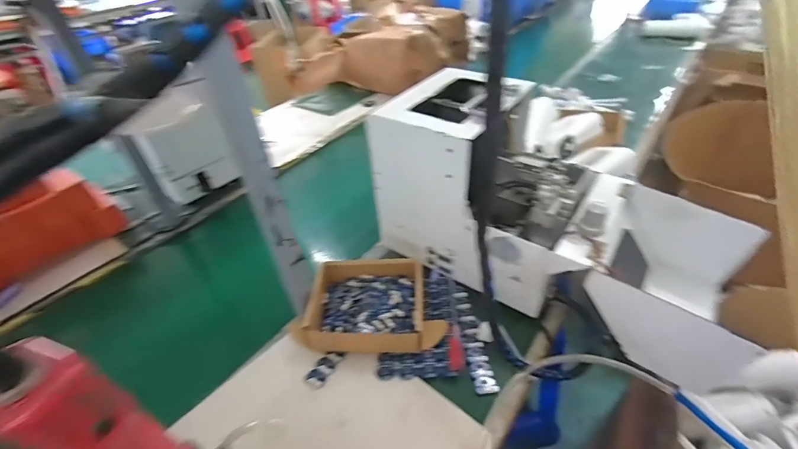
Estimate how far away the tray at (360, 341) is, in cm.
57.9
